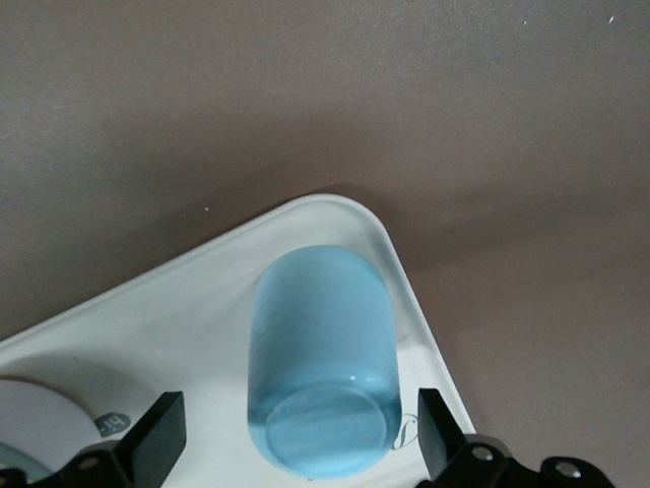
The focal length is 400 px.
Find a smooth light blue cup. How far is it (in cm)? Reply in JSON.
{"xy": [323, 381], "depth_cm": 12.8}
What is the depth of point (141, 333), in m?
0.216
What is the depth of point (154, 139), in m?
0.179
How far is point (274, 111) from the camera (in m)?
0.177
